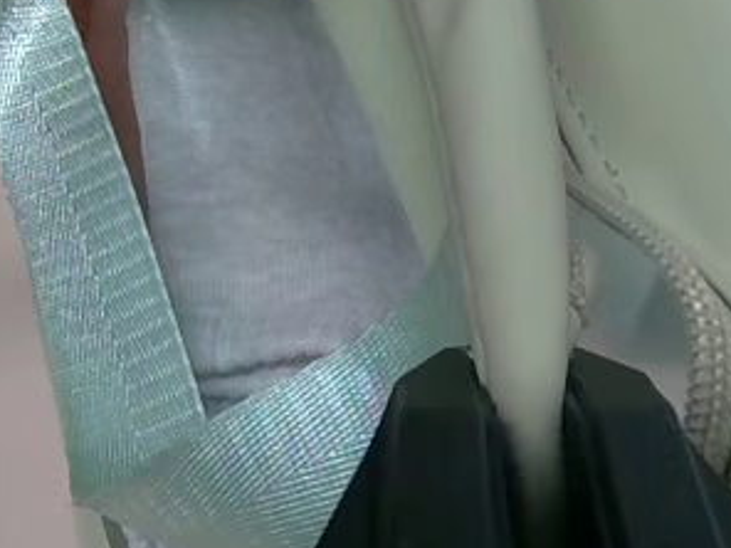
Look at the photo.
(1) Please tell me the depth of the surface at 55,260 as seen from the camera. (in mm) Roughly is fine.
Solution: 187 millimeters
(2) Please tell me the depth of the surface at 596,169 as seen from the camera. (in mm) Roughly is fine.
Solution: 114 millimeters
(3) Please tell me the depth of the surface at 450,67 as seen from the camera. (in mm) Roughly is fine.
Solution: 100 millimeters
